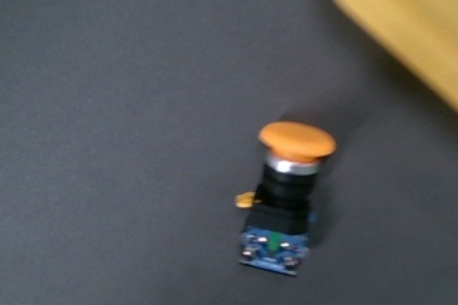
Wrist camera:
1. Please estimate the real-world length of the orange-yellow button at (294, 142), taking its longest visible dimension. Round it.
about 0.04 meters
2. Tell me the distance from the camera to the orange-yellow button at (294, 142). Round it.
about 0.24 meters
